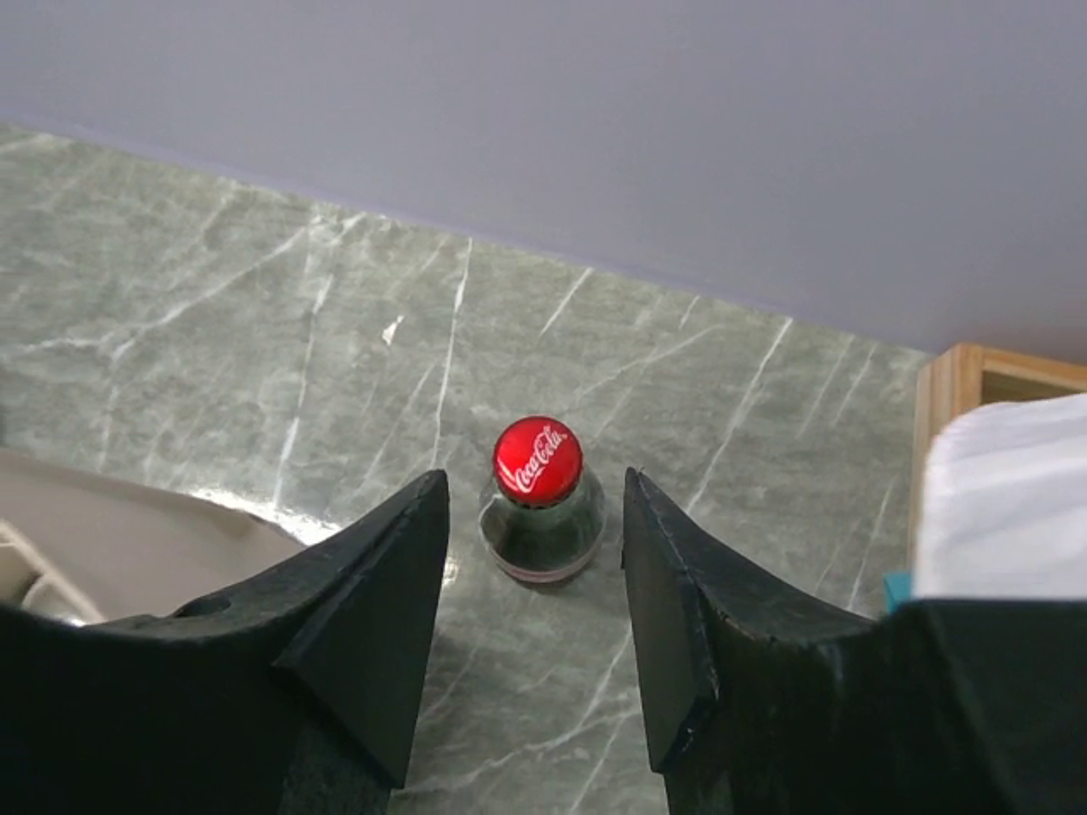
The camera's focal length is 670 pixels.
**I want to know how far the cola bottle @ x=540, y=501 is from the red cap @ x=537, y=450. I need it in millimeters. A rough figure will do. Answer in JSON.**
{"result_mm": 15}

**will need to grip the red cap, how wide is it
I need it in millimeters. A rough figure will do. Answer in JSON.**
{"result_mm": 26}

**depth from camera for the cola bottle
I need it in millimeters. A rough figure will do. Answer in JSON.**
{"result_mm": 200}

